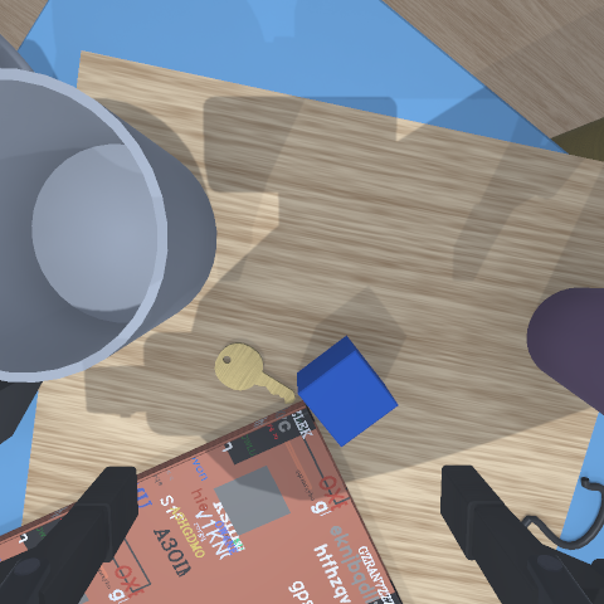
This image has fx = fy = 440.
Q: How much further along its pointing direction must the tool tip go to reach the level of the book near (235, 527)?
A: Roughly 7.6 cm.
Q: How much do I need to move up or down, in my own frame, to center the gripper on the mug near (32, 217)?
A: 9.2 cm up.
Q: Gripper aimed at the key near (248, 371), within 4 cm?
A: Yes.
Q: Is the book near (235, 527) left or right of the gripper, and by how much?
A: 2.7 cm to the left.
